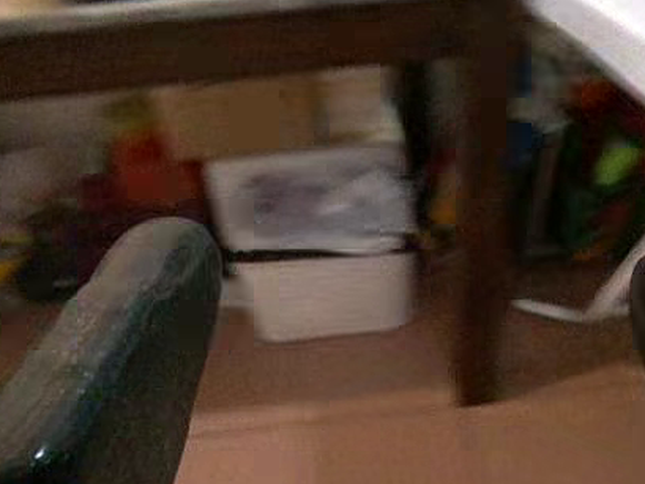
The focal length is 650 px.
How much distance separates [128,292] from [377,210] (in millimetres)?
1012

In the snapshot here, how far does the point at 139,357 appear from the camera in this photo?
0.07 metres

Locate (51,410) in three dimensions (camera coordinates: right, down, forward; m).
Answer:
(-0.025, 0.015, 0.062)

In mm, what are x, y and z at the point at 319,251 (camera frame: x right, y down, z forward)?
(-2, 15, 1069)

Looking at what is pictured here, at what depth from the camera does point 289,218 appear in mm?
1099

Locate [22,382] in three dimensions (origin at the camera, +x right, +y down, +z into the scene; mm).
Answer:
(-29, 13, 65)

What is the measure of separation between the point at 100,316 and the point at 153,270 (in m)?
0.01

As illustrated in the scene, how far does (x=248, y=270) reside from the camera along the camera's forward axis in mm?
1099

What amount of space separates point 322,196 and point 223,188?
22.7 cm

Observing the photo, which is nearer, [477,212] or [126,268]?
[126,268]

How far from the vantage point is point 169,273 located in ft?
0.27

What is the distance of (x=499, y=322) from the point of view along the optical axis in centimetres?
94.6

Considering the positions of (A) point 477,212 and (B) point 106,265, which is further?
(A) point 477,212

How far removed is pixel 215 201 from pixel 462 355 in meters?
0.59

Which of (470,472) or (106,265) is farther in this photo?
(470,472)

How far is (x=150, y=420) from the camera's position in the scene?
0.247 feet

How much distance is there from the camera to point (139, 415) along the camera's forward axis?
72 millimetres

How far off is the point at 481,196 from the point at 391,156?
1.320 feet

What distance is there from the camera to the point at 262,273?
43.40 inches

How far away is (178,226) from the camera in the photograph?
9.6 centimetres
